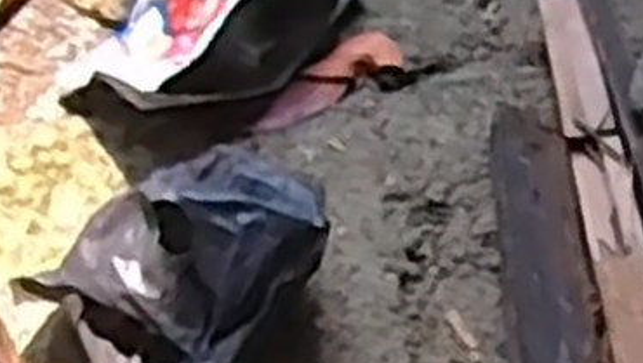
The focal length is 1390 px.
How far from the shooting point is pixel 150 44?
3.876 ft

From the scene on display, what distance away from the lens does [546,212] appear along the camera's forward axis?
1.019 meters

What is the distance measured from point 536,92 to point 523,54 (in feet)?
0.178

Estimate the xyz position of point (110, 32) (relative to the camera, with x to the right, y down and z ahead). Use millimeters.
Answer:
(-190, -135, 1265)

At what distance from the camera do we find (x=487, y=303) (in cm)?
105.3

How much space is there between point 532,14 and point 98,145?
0.385 meters

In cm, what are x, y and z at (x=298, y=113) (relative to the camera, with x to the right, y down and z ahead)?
(-1.9, -5.6, 114.8)

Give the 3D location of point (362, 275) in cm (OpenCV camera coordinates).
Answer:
(3.1, 7.1, 105.5)

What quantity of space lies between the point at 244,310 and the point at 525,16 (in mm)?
406

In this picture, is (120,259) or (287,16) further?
(287,16)

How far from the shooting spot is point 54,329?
3.406 ft

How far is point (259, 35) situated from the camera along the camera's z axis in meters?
1.204

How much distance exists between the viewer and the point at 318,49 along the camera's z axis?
1188 mm

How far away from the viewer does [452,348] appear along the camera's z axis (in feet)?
3.369

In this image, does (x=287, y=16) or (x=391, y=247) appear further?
(x=287, y=16)

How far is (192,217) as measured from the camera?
95.7 cm

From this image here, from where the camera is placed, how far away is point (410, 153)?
112.0 cm

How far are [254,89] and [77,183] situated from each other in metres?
0.162

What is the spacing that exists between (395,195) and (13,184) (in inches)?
12.04

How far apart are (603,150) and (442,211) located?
13.8cm
